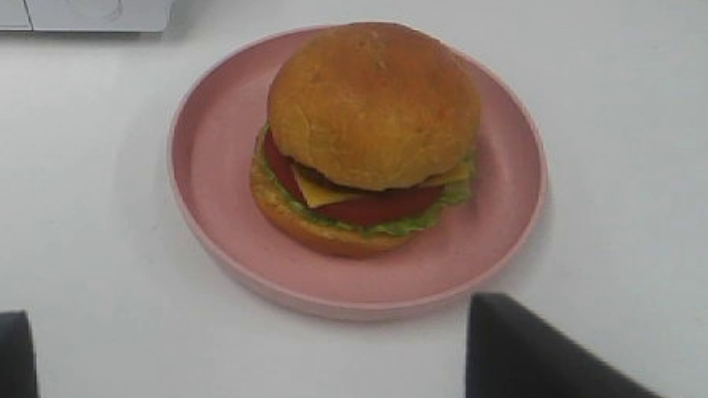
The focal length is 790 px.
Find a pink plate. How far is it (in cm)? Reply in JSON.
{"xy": [445, 262], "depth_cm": 41.3}
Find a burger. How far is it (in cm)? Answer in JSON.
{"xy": [363, 154], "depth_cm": 36.9}
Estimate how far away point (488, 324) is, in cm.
10.8
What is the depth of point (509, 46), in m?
0.539
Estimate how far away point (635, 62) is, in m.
0.525
